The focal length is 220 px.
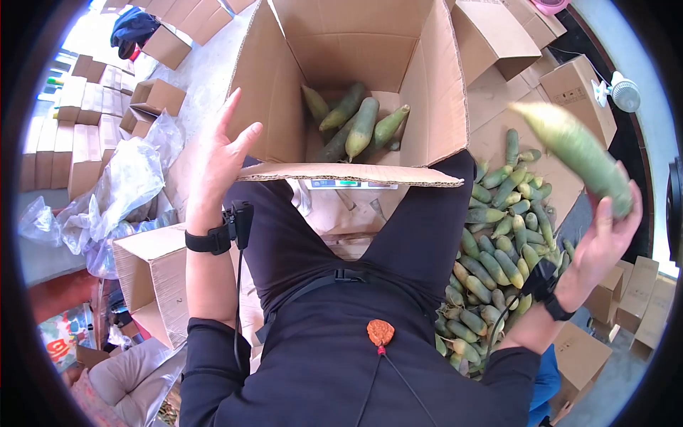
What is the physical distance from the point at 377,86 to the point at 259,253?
1.991 ft

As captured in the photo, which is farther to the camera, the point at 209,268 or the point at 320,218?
the point at 320,218

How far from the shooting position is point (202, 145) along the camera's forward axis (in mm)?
209

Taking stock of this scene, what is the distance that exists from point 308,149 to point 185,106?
903 mm

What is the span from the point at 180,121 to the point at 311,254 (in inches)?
42.94

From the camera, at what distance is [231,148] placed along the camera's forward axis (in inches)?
8.61

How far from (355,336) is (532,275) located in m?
0.260

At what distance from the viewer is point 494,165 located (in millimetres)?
784

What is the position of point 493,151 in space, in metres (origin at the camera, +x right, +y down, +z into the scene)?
(0.611, -0.266, 0.777)

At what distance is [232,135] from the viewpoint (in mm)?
252

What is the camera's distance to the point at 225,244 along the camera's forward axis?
24.3 centimetres

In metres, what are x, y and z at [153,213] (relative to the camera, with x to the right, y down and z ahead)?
(-1.214, 0.003, 0.927)

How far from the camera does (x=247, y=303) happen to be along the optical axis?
955 mm

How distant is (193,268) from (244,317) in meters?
0.944

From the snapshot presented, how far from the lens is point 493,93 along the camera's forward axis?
75.1 centimetres

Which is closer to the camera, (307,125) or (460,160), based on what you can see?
(460,160)

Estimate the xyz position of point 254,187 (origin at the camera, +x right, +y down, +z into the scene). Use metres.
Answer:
(-0.184, -0.049, 0.385)

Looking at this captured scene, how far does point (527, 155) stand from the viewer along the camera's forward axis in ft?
2.400

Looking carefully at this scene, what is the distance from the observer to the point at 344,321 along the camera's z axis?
273mm

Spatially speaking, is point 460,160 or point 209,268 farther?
point 460,160

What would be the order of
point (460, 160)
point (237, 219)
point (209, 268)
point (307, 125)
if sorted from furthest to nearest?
1. point (307, 125)
2. point (460, 160)
3. point (237, 219)
4. point (209, 268)

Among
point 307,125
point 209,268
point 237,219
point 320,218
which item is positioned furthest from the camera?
point 320,218

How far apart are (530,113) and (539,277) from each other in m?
0.220
